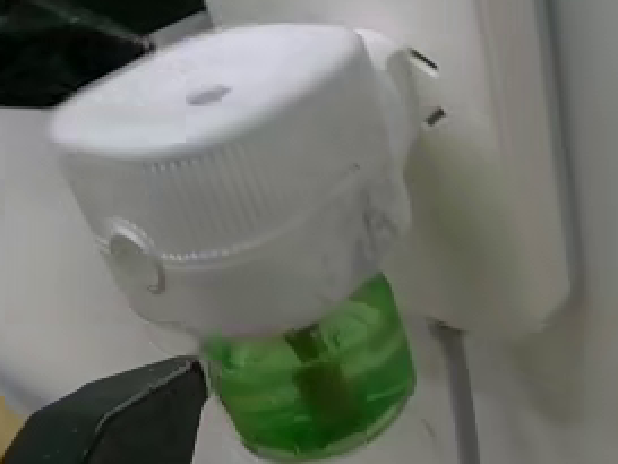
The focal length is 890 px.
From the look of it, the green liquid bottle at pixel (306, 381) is 7.0 inches from the camera.
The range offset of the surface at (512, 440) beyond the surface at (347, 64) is 4.8 inches.
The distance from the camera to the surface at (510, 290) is 8.7 inches.
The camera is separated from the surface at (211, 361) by 7.1 inches.
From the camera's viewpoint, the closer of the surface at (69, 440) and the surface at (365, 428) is the surface at (69, 440).
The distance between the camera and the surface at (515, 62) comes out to 7.5 inches.
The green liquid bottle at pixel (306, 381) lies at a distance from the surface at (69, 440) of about 4.1 inches.
